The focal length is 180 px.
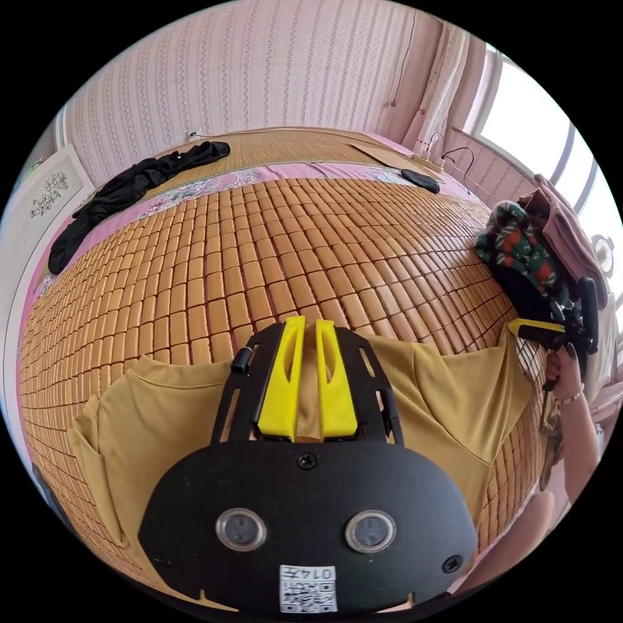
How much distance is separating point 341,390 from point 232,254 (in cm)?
25.2

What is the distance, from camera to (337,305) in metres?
0.215

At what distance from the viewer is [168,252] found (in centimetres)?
24.2

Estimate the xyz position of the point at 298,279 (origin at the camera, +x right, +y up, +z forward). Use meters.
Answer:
(-0.020, 0.050, 0.234)

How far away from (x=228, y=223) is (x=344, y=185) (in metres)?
0.308

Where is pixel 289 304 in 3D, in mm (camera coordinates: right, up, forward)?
(-28, 16, 213)

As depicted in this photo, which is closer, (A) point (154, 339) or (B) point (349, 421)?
(B) point (349, 421)

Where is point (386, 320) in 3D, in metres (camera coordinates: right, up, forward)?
(0.089, -0.003, 0.211)

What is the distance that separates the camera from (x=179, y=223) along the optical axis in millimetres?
278

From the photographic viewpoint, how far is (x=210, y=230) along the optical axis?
270mm

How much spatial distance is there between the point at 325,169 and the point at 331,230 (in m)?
0.336

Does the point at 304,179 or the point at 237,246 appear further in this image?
the point at 304,179

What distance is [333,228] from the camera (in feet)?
0.969

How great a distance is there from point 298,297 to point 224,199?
1.014 feet

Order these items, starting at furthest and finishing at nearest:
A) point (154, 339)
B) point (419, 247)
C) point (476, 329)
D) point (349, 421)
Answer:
point (419, 247) → point (476, 329) → point (154, 339) → point (349, 421)

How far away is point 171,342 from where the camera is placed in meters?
0.172

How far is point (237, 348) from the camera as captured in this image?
181 millimetres

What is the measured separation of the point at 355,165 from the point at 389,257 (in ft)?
1.587

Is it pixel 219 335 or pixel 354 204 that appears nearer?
pixel 219 335

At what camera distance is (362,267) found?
25.5cm

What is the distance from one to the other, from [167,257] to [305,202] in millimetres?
278

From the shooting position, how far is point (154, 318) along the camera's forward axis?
0.606ft

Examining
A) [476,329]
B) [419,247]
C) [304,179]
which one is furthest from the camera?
[304,179]
